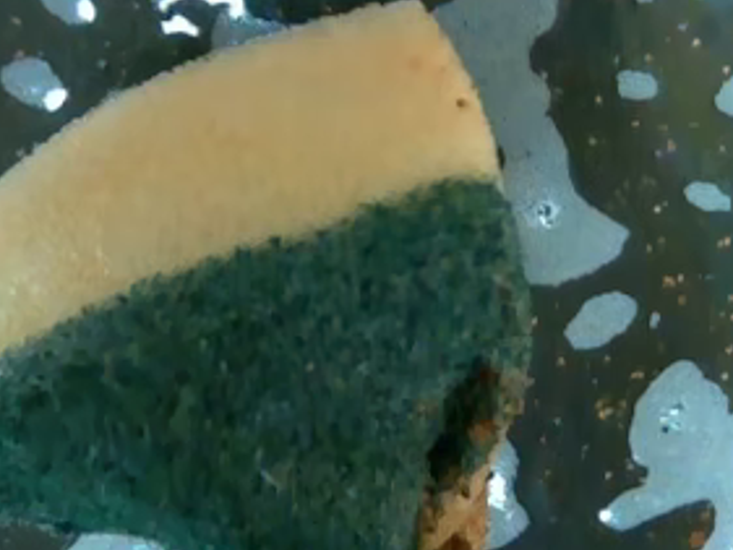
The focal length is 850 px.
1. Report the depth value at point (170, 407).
7.3 cm
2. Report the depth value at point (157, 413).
7.3 cm
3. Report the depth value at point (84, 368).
7.2 cm
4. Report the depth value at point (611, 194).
13.8 cm
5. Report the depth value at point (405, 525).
7.7 cm
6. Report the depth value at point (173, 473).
7.3 cm
